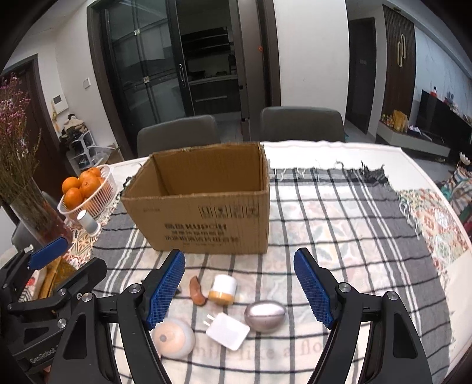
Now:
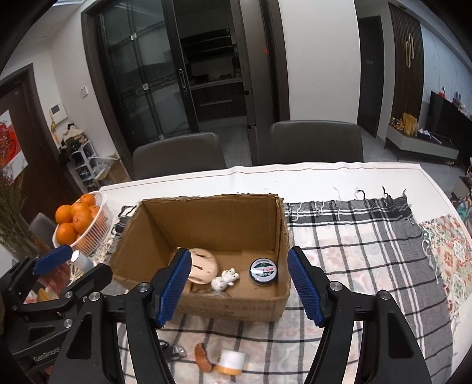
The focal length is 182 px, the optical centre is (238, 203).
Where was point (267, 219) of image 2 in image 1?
[254, 166]
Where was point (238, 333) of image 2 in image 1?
[230, 267]
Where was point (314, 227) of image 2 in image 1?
[296, 186]
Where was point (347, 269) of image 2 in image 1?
[326, 217]
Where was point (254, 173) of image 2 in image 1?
hidden
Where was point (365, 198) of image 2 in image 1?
[343, 168]
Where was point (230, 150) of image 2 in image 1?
[225, 140]
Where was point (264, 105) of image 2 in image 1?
[257, 99]
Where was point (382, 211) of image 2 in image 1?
[359, 178]
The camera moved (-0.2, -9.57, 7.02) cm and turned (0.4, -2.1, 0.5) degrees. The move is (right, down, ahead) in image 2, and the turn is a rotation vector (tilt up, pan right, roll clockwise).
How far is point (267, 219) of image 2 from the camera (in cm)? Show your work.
Match in image 1: (254, 166)
Lens distortion: small
Without the rotation = (254, 166) rotated by (-0.4, 2.1, -0.5) degrees = (260, 167)
Disparity in y = 167 - 219 = -52 px
Pixels from centre = 167 - 203 = -36 px
Depth = (focal length × move down - pixels from centre × move ahead) / disparity = (182 × (-9.57) - (-36) × 7.02) / (-52) = (-1741.74 - (-252.72)) / (-52) = -1489.02 / (-52) = 28.6 cm
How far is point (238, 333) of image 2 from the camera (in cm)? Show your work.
Match in image 1: (230, 267)
Lens distortion: too large to triangulate
Depth by eye ≈ 24.3 cm
